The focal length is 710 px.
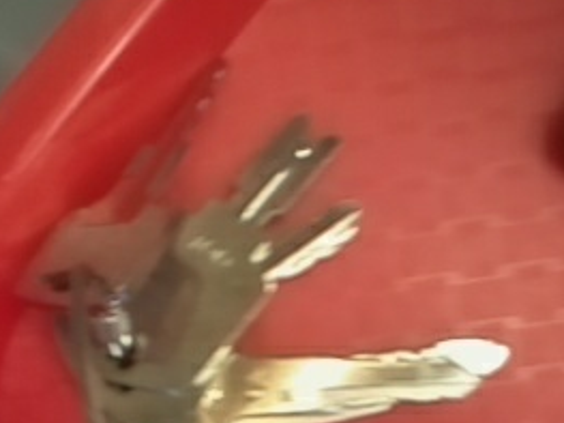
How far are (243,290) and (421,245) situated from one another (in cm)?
2.9

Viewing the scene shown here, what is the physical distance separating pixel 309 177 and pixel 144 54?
0.030 m

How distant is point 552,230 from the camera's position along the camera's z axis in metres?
0.112

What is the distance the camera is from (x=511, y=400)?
0.106m

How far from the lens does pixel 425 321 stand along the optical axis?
10.8 centimetres

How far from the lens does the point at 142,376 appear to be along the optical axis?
97 millimetres

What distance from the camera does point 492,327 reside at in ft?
0.355

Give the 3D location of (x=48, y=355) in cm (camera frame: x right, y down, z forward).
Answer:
(-3.5, 2.1, 10.4)

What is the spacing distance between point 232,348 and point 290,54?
4.8 cm

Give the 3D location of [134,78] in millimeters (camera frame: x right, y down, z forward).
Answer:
(-21, -19, 105)

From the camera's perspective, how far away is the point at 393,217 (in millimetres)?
112

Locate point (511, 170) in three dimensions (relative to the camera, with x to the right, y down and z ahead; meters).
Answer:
(0.036, -0.007, 0.114)

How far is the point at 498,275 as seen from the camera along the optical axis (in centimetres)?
11.0

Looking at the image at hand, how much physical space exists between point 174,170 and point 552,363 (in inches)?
2.53

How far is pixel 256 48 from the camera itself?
117 millimetres

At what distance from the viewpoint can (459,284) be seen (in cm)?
11.0
